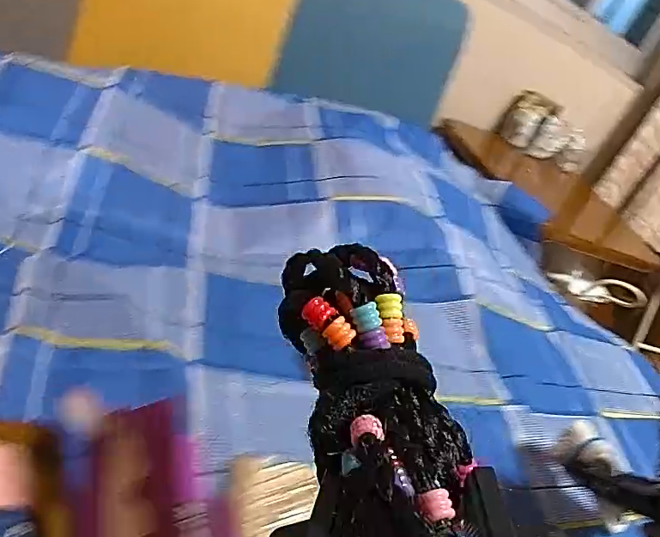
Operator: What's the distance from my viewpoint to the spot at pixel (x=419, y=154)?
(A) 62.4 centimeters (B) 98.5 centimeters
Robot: (B)
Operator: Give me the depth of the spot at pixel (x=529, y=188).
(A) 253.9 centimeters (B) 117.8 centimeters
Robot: (B)
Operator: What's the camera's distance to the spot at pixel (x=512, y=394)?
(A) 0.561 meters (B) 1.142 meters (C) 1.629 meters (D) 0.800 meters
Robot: (A)
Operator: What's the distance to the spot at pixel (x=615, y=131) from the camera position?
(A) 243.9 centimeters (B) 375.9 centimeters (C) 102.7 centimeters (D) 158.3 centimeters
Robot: (D)
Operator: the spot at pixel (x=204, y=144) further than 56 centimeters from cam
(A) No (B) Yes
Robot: (B)
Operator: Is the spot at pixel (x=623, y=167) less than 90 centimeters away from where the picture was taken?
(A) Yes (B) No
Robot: (B)
